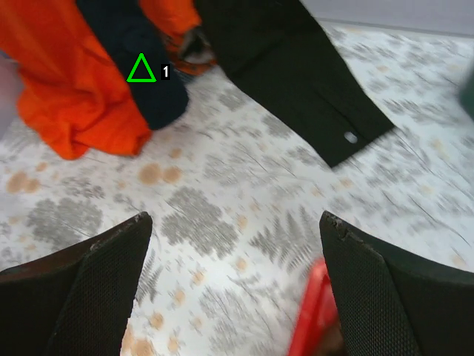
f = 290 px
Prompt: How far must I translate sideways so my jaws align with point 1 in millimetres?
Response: 105 mm to the left

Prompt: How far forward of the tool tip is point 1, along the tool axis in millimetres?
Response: approximately 221 mm

